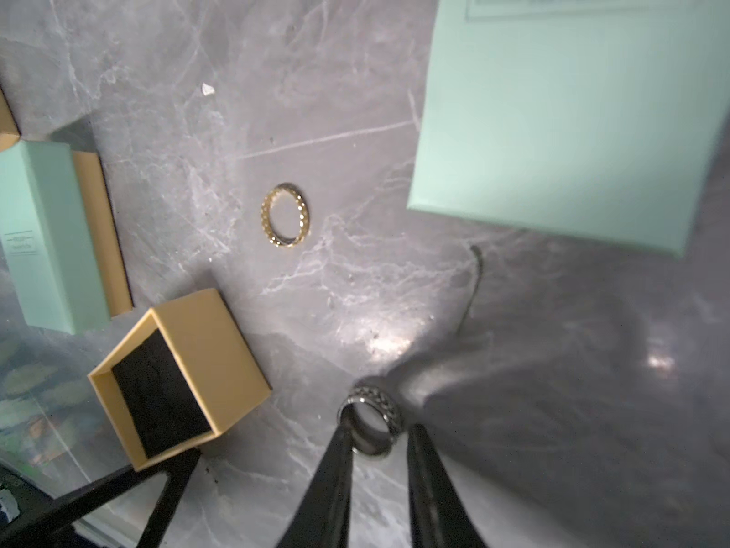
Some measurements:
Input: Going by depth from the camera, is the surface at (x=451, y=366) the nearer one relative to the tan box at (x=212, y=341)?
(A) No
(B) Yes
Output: B
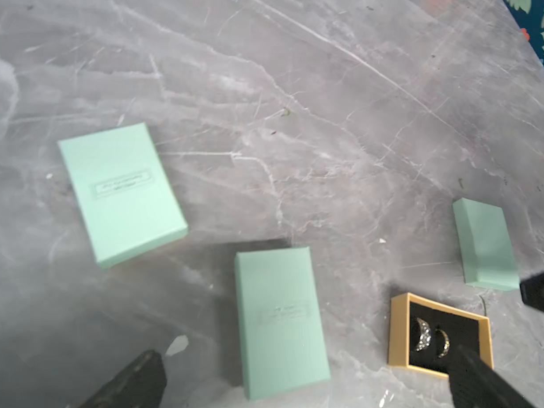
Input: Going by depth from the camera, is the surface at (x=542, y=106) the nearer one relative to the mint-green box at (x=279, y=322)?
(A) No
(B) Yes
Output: A
